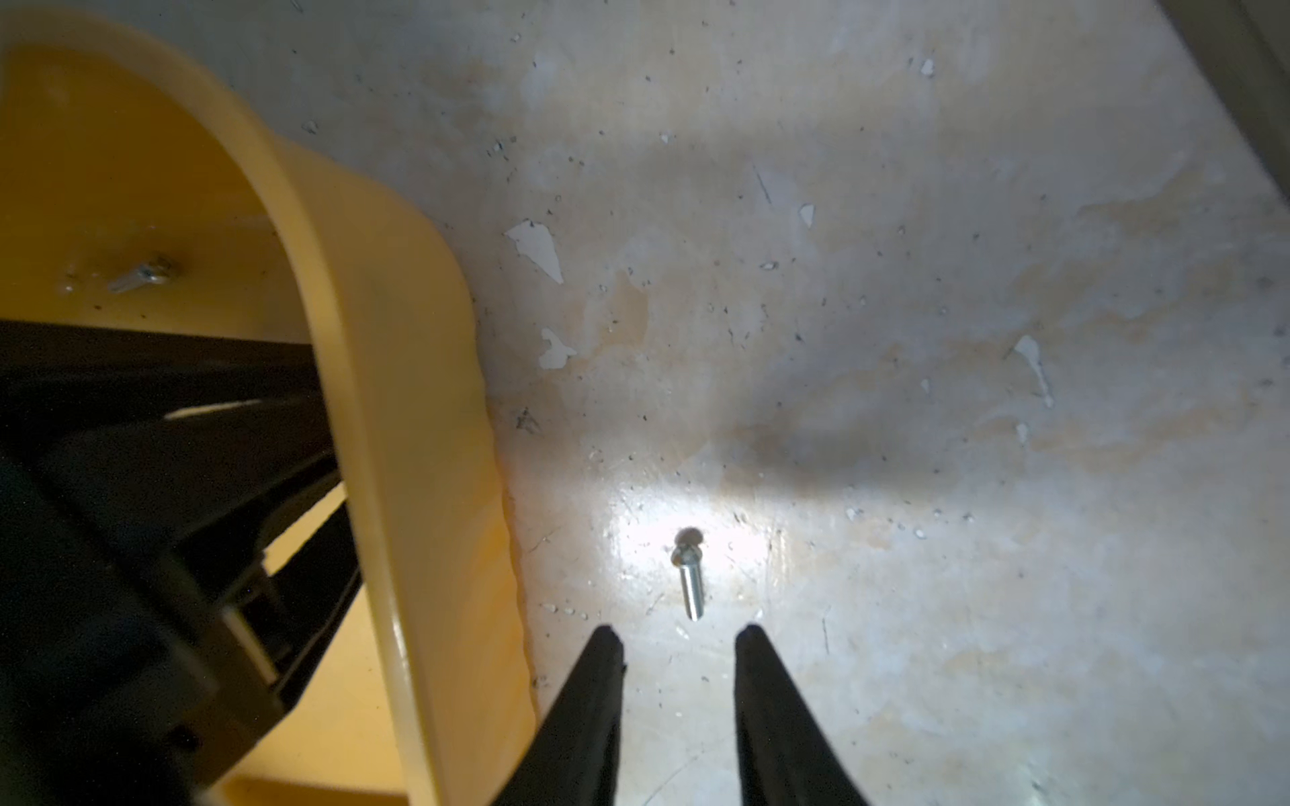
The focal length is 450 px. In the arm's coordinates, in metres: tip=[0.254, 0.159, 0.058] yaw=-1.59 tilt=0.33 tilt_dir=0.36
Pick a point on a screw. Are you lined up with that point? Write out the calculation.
Screw: pixel (687, 555)
Where the gripper would land: (674, 543)
Offset right in the image ≈ 0.004 m
Offset up in the image ≈ -0.003 m
Image right, in the arm's axes = (cos(yaw), sin(yaw)) = (cos(-1.59), sin(-1.59)) = (-0.019, -1.000)
Image up, in the arm's axes = (-sin(yaw), cos(yaw)) = (1.000, -0.019)
Move = offset right × image right + offset up × image up = 0.004 × (-0.019, -1.000) + (-0.003) × (1.000, -0.019) = (-0.003, -0.004) m
Goal = tip + move = (0.254, 0.159) + (-0.003, -0.004) = (0.251, 0.155) m
Distance to move = √((-0.003)² + (-0.004)²) = 0.005 m
Lined up (within 0.02 m)? 0.005 < 0.02, so yes
